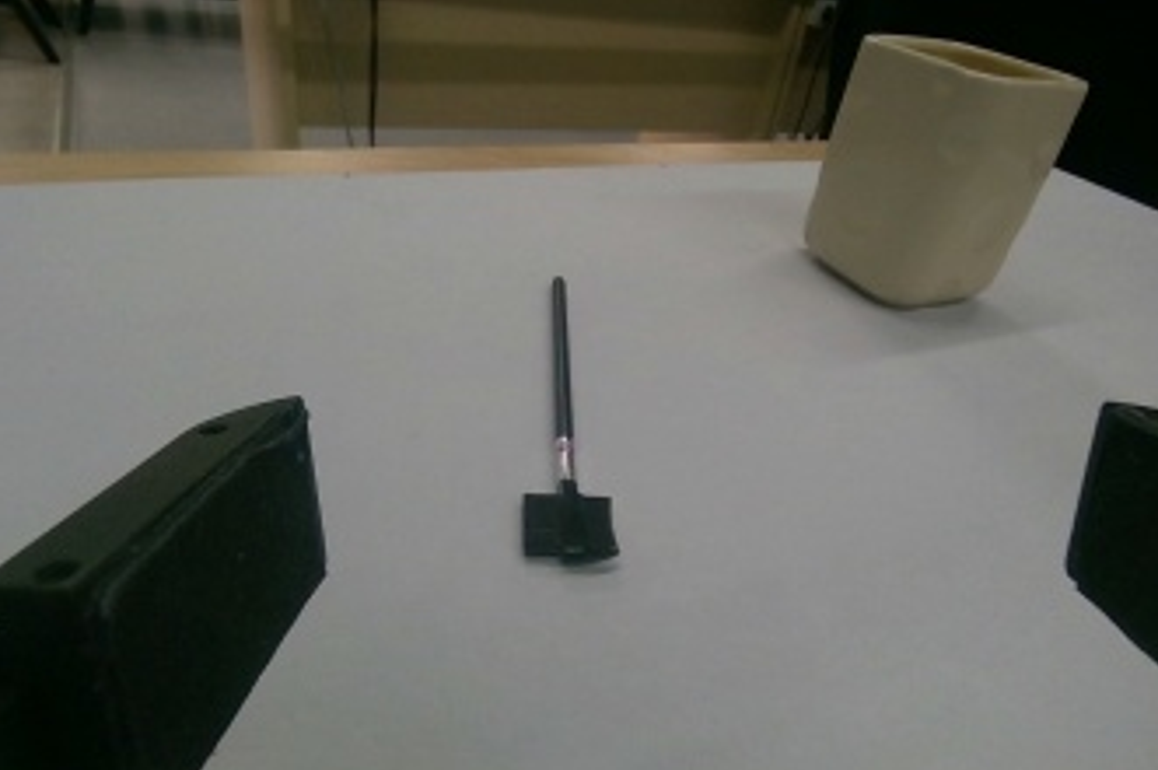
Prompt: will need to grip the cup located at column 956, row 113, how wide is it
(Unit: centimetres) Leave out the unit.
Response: 9.8

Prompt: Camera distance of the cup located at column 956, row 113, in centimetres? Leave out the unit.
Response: 30.9

